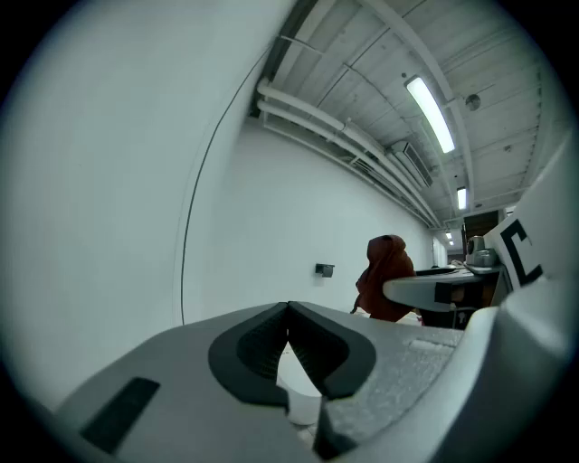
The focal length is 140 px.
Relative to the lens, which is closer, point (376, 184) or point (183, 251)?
point (183, 251)

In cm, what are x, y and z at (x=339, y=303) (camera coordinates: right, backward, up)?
(60.1, -146.5, -85.0)

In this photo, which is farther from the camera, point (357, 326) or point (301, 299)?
point (301, 299)

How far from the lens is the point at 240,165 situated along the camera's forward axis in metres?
1.227

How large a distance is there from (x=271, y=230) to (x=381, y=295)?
1.165 m

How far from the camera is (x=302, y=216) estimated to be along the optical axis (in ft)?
4.677

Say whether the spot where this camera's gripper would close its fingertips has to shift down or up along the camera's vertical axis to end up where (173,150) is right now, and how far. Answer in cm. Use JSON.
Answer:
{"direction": "up", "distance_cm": 24.5}

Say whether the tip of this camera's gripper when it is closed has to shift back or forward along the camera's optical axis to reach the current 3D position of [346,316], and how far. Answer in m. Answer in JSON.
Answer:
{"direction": "back", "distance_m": 0.033}

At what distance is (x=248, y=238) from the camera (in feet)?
3.824

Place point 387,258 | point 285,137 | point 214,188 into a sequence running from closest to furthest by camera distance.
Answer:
1. point 387,258
2. point 214,188
3. point 285,137

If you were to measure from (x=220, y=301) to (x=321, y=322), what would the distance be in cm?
119.7

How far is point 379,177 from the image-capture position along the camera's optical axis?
2035 mm

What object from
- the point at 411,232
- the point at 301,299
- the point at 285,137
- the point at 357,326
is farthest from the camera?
the point at 411,232

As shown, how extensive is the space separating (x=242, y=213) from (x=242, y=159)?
1.905ft

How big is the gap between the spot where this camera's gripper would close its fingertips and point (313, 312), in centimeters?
2.6

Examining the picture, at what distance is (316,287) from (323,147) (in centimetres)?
187.2

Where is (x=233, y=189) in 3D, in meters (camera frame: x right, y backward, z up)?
(-0.506, -1.171, 0.392)

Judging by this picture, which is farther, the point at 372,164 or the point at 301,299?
the point at 372,164

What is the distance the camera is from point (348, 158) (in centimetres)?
177.9

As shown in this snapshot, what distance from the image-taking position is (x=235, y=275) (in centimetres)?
107.1

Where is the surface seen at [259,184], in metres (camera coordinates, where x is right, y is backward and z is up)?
(-0.294, -1.282, 0.474)

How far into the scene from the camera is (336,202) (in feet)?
5.473

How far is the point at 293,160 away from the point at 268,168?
0.361 meters

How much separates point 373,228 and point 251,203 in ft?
5.926

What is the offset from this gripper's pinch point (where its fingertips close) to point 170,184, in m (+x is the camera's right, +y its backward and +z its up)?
(-0.310, -0.163, 0.176)

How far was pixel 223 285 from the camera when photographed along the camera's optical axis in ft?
3.341

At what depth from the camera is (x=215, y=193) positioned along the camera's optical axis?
0.966 metres
